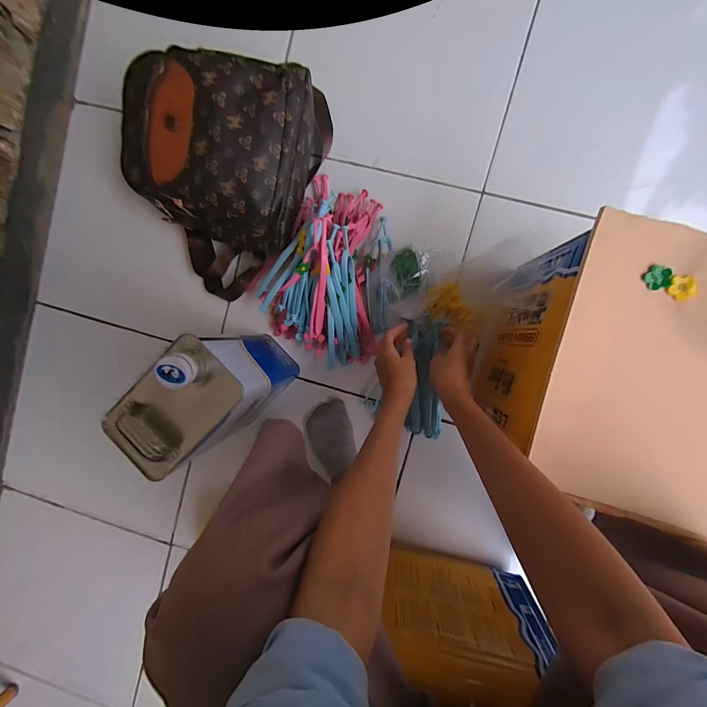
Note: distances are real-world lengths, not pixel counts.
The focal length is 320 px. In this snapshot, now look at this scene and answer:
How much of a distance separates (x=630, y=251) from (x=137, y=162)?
0.62 meters

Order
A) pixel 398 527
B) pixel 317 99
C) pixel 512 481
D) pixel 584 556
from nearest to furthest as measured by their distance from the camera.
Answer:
1. pixel 584 556
2. pixel 512 481
3. pixel 317 99
4. pixel 398 527

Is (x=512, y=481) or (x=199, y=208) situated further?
(x=199, y=208)

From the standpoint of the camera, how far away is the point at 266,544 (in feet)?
0.80

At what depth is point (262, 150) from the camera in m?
0.45

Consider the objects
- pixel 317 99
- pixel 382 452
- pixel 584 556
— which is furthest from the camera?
pixel 317 99

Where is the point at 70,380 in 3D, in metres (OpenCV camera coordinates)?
(-0.628, 0.059, 0.720)

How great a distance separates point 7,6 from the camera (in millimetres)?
508

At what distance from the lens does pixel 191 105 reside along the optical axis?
433 millimetres

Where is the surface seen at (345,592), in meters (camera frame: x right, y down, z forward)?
(-0.006, 0.168, 0.229)

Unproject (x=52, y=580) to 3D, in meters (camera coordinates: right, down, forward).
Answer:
(-0.734, 0.553, 0.791)

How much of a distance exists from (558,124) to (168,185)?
78.8cm

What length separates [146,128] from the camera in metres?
0.46

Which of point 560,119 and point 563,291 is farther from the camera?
point 560,119

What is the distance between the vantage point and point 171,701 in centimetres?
20.2

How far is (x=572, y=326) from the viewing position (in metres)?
0.32

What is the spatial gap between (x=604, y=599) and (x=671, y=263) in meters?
0.30

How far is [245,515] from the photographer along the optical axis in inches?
10.59

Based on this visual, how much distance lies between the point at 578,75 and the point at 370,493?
88.0cm

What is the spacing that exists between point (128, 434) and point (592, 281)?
52.5 centimetres

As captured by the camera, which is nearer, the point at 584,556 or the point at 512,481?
the point at 584,556

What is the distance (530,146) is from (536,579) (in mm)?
849

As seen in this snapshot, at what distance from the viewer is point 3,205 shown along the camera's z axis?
0.57 meters
